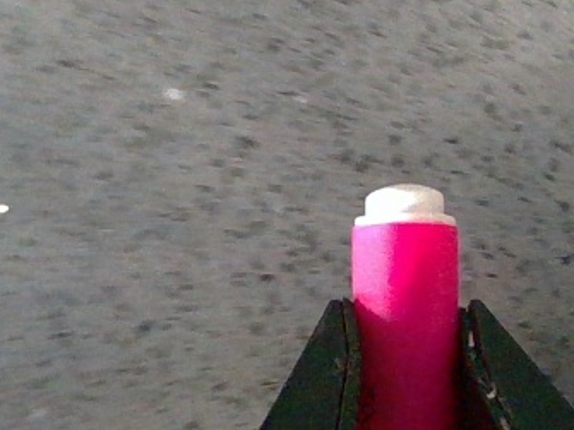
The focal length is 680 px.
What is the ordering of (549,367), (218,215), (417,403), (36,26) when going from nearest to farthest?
(417,403), (549,367), (218,215), (36,26)

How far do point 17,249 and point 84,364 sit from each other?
0.04m

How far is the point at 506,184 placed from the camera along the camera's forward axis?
0.415 feet

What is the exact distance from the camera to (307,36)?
14.8cm

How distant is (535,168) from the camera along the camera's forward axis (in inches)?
4.90

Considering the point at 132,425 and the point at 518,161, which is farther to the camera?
the point at 132,425

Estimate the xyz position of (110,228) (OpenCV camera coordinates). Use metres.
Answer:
(-0.041, 0.003, 0.162)

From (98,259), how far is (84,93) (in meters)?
0.04

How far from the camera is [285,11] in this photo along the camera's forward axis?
151 millimetres

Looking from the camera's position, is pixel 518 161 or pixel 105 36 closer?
pixel 518 161

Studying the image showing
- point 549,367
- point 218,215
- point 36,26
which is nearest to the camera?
point 549,367

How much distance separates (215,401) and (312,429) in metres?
0.08

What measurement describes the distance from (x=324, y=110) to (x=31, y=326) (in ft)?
0.29

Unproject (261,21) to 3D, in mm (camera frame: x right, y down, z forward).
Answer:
(-6, -44, 153)

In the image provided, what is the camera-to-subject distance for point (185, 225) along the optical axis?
0.15 metres

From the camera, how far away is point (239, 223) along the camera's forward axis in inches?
5.87

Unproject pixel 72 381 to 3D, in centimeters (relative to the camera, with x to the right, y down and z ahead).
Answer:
(-4.9, 3.8, 16.1)

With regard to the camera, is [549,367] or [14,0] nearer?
[549,367]

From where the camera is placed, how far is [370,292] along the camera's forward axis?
0.09 meters

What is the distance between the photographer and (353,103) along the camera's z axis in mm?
142

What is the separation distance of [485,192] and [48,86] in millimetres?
113

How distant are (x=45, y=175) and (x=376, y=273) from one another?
0.357 ft

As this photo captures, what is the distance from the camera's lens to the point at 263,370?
0.14m
